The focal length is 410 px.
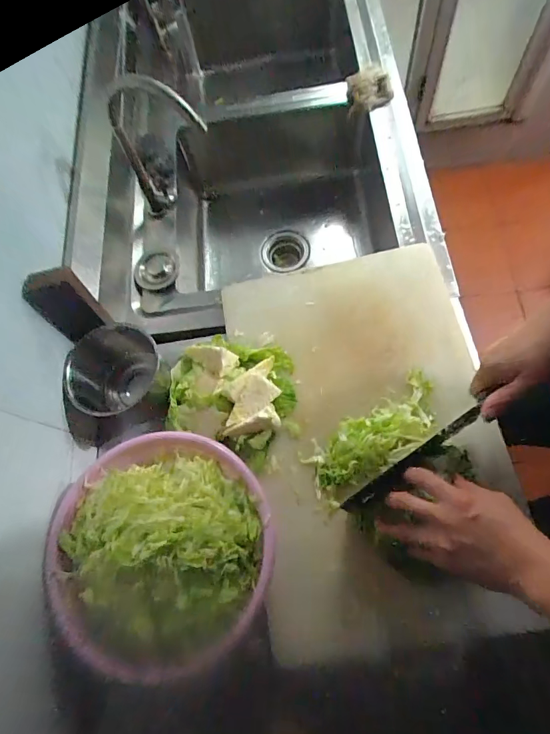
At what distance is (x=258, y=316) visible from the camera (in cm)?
63.9

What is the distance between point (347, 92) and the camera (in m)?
0.759

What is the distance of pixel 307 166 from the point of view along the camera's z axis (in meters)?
0.887

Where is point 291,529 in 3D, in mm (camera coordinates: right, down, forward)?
(23, 218, 547)

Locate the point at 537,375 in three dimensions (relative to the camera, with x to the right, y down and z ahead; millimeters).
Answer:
(274, 9, 428)

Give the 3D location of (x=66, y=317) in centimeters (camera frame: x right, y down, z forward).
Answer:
(-28.4, -6.8, 55.7)

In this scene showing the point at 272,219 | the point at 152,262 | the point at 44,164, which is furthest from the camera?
the point at 272,219

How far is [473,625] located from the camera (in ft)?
1.589

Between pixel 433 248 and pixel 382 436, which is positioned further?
pixel 433 248

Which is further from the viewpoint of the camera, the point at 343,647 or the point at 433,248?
the point at 433,248

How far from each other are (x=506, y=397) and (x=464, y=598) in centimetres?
25.4

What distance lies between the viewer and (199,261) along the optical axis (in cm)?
92.3

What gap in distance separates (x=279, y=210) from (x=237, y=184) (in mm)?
128

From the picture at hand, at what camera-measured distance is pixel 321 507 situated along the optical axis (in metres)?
0.549

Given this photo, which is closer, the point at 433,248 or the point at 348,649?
the point at 348,649

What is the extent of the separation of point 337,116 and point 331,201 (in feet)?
0.824

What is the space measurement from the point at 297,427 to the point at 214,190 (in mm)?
654

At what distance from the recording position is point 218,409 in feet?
1.922

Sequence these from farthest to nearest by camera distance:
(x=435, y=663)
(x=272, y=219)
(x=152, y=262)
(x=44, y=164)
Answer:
(x=272, y=219)
(x=152, y=262)
(x=44, y=164)
(x=435, y=663)

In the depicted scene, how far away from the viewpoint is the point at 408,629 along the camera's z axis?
1.642ft

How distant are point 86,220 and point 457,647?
2.530 feet

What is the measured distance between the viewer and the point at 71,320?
1.843ft

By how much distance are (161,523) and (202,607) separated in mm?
96
